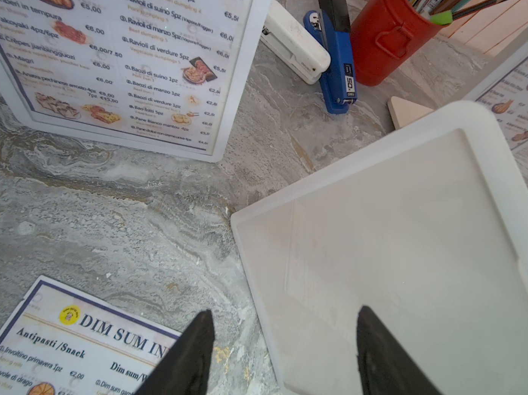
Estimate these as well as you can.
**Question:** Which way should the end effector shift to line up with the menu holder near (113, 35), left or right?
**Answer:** Left.

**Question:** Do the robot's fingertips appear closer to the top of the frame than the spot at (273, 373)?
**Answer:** Yes.

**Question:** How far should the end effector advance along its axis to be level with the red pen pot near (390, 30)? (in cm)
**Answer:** ~27.9 cm.

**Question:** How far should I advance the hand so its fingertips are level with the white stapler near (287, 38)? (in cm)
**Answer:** ~28.2 cm.

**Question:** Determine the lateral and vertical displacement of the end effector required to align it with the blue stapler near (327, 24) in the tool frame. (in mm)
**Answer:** 56 mm right and 103 mm up.

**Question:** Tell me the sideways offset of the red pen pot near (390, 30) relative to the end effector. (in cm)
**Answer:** 12.6 cm right.

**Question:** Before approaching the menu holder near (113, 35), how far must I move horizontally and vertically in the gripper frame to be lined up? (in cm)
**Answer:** 10.5 cm left and 8.9 cm up.

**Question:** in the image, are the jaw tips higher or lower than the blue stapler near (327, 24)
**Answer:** Lower.

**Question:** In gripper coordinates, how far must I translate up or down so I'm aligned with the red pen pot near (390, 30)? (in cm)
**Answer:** 9.5 cm up.

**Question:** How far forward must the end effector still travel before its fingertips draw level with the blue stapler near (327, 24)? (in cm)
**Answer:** ~31.5 cm.

